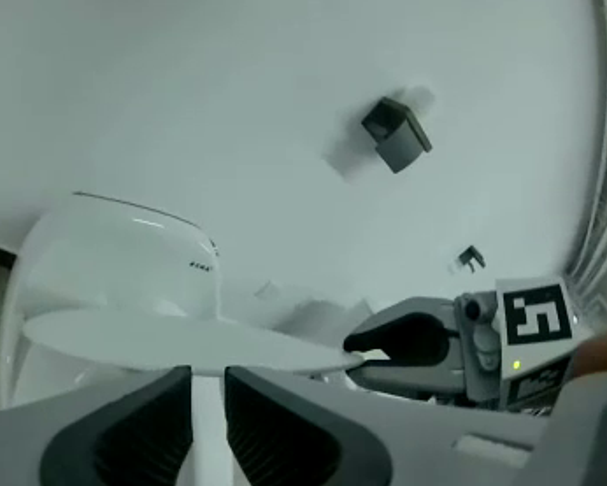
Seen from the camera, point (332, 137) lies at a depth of 0.749 m.
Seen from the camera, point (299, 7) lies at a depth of 0.497 m.
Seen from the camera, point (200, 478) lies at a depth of 0.328 m.
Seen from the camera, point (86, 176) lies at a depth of 0.512 m.
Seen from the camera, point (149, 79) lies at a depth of 0.456 m.
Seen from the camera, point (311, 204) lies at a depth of 0.875 m.
